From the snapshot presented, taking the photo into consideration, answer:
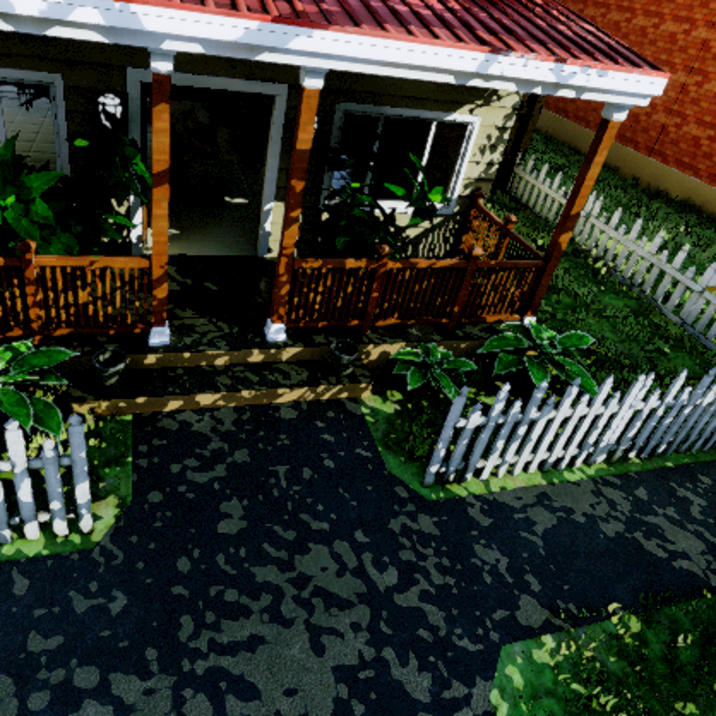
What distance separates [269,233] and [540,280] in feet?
11.2

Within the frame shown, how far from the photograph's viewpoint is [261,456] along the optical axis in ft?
17.0

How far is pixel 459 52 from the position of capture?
433 cm

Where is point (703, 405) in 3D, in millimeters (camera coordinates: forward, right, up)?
(6037, 3518, -435)

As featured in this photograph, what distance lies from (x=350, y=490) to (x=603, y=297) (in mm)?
6056

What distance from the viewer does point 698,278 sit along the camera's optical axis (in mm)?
10474

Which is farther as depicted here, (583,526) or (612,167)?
(612,167)

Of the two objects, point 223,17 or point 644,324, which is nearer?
point 223,17

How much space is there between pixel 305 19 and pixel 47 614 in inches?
180

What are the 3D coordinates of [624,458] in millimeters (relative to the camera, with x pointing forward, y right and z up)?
(6265, 2811, -1019)

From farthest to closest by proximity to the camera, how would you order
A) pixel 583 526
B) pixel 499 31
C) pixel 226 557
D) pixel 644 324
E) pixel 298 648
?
pixel 644 324, pixel 583 526, pixel 499 31, pixel 226 557, pixel 298 648

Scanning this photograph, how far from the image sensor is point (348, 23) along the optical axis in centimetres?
405

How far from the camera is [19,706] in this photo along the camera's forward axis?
3369 millimetres

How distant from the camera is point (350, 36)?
13.0 feet

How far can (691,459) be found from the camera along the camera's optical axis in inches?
256

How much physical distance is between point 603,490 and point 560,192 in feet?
22.1

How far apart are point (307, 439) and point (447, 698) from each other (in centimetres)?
233

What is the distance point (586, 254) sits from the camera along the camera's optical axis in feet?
33.4

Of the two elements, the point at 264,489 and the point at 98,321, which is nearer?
the point at 264,489

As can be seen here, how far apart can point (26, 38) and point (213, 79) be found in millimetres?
1836

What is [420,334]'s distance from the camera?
649 cm

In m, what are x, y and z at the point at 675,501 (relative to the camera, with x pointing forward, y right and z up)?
(5.94, 3.13, -1.37)

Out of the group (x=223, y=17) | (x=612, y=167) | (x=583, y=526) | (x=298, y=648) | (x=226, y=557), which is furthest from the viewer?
(x=612, y=167)
